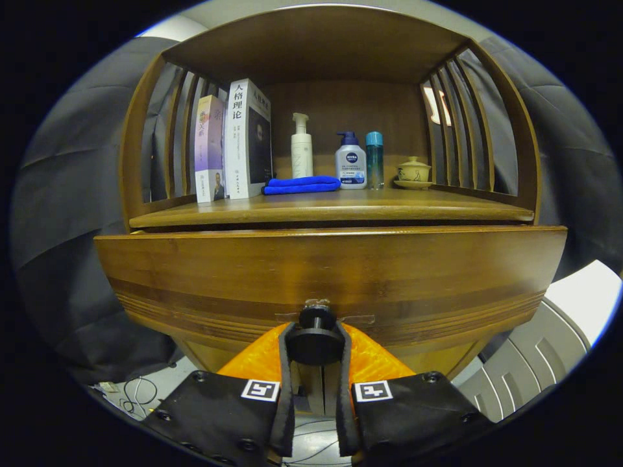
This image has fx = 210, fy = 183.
- Tell me the distance between the camera and the saucer at pixel (412, 184). Answer in a sentence.
- The distance from the camera to the saucer at pixel (412, 184) is 39.9 centimetres.
- how much deeper in the frame is pixel (417, 94) than the counter at pixel (355, 209)
Answer in a sentence.
- Compared with the counter at pixel (355, 209), pixel (417, 94) is farther from the lens by 22.9 centimetres.
- I'm trying to tell which is farther from the camera, pixel (307, 166) or pixel (242, 261). Answer in a sentence.
- Between pixel (307, 166) and pixel (242, 261), the greater distance from the camera belongs to pixel (307, 166).
- Which is closest to the camera between pixel (213, 311) and pixel (331, 249)? Answer in a sentence.
- In the comparison between pixel (213, 311) and pixel (331, 249), the closer to the camera is pixel (331, 249).
- How far into the scene is pixel (476, 272), counting from the camera? Answer in a sentence.
- Pixel (476, 272) appears at a camera distance of 13.1 centimetres.
- How far apart, point to point, are pixel (307, 166) and the counter at pixel (355, 209)? Answer in a sentence.
- A string stretched from pixel (307, 166) to the counter at pixel (355, 209) would measure 26.1 centimetres.
